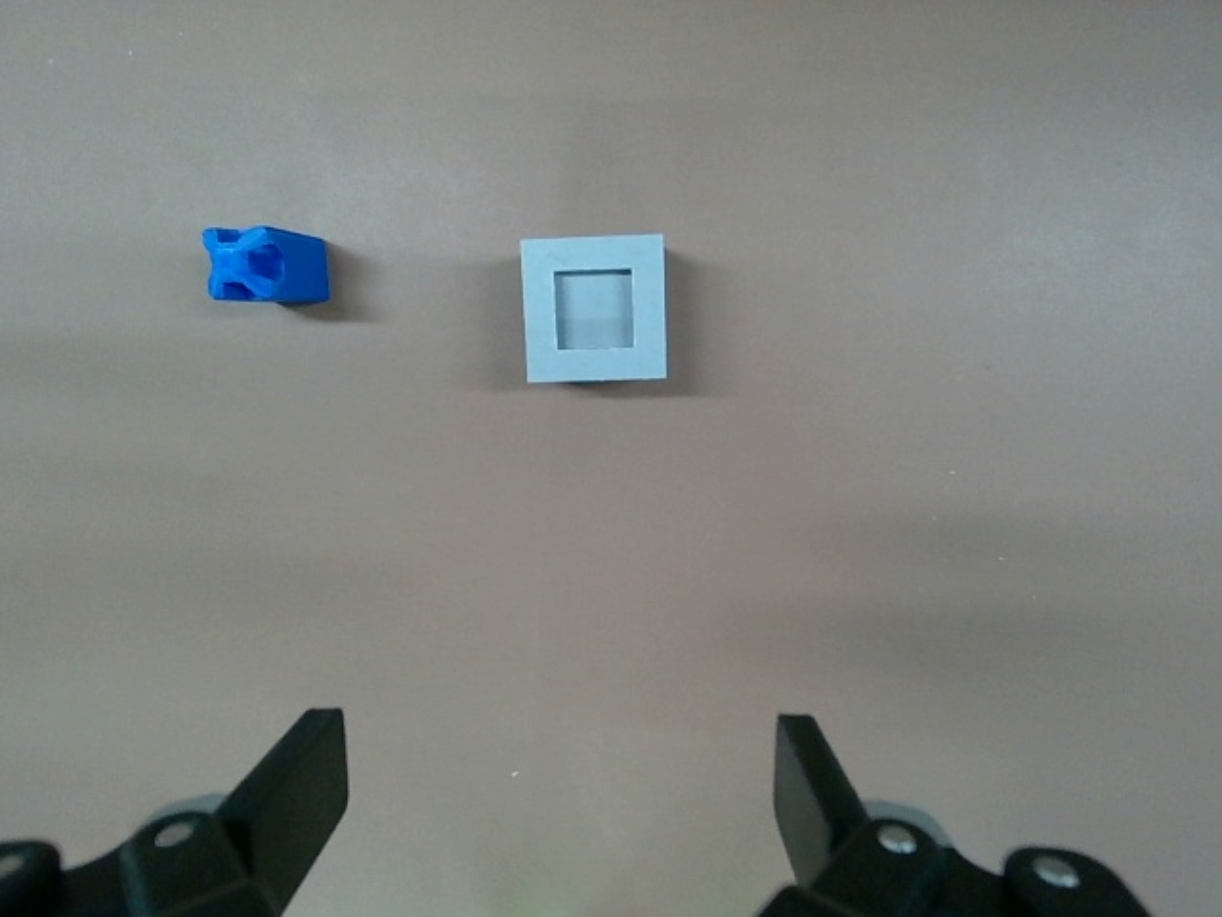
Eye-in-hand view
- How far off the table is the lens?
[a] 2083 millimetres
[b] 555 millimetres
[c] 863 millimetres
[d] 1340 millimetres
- b
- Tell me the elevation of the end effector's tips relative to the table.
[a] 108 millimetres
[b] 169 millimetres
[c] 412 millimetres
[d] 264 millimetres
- c
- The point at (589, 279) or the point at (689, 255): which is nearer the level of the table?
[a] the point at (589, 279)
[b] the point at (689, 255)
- b
